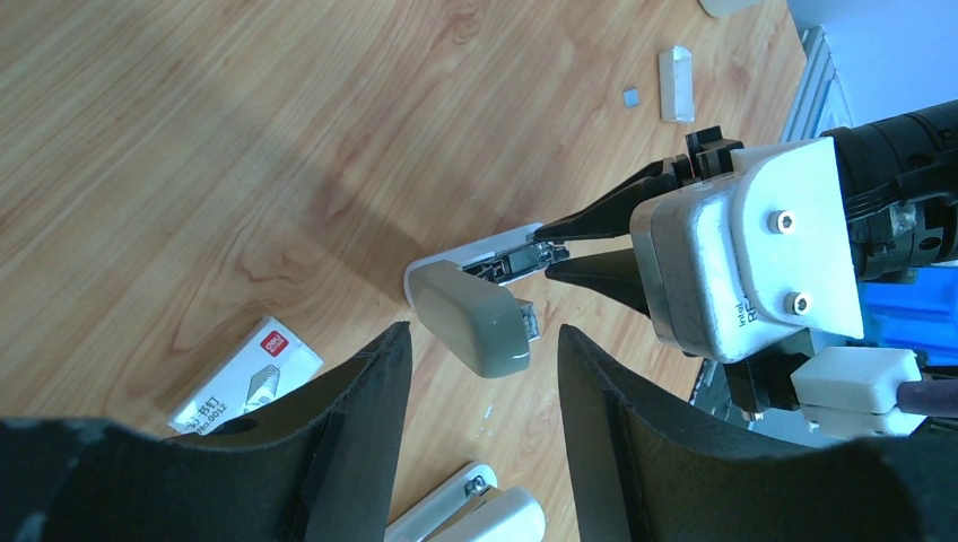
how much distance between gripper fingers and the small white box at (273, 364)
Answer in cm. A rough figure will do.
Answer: 10cm.
